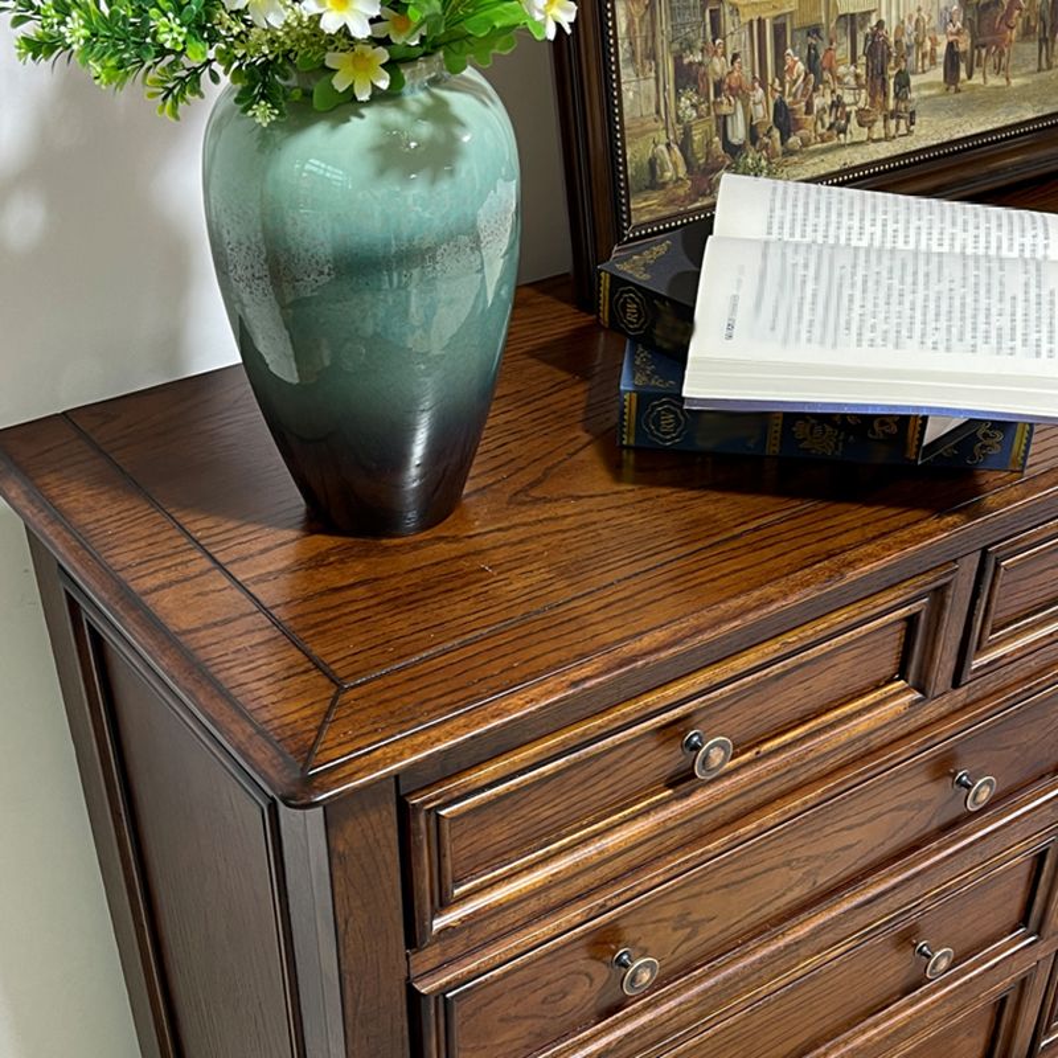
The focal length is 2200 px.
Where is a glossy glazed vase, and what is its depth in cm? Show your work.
Position in the image: (370, 287)
Endpoints: (366, 105), (378, 533)
Size in pixels = √((378 - 366)² + (533 - 105)²) = 428 px
Actual size ≈ 23.3 cm
Depth = focal length × actual size / size in pixels = 2200 × 23.3 / 428 = 119.8 cm
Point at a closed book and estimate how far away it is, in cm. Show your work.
Position in the image: (798, 429)
Endpoints: (623, 405), (1024, 456)
Size in pixels = √((1024 - 623)² + (456 - 405)²) = 404 px
Actual size ≈ 24.8 cm
Depth = focal length × actual size / size in pixels = 2200 × 24.8 / 404 = 135.0 cm
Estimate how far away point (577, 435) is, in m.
1.39
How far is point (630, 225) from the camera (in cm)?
150.1
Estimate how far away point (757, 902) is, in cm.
143.0
